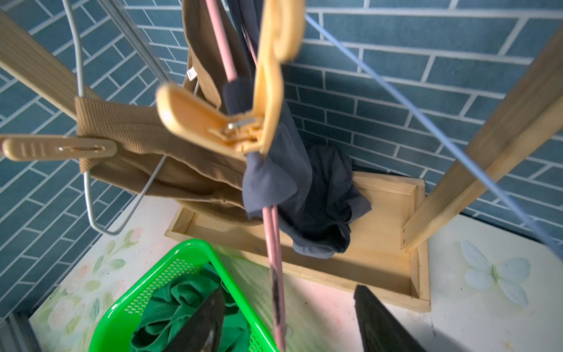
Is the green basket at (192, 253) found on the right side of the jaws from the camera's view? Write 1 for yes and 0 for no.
0
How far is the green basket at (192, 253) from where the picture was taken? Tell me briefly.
427 mm or so.
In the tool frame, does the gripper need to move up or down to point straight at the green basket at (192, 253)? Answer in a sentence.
Go down.
